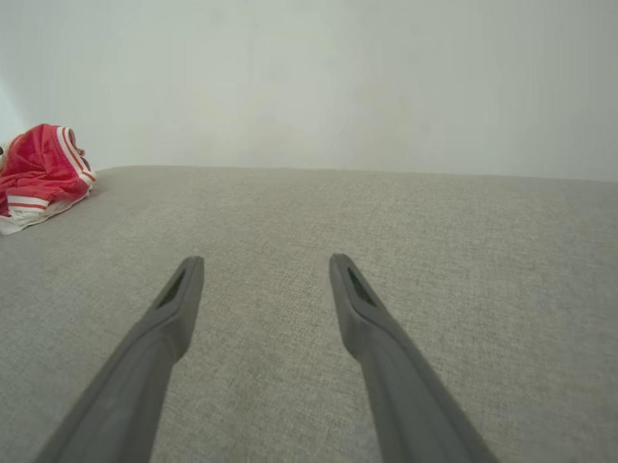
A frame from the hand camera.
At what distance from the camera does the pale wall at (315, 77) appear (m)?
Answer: 0.495 meters.
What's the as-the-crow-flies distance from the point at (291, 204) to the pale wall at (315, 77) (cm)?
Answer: 30.6 centimeters.
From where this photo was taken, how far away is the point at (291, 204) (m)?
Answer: 0.273 meters.
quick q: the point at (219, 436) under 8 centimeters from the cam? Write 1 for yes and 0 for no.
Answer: 0
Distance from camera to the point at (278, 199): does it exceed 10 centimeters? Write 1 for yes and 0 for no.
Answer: 1
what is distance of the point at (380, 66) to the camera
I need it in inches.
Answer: 17.9 inches.
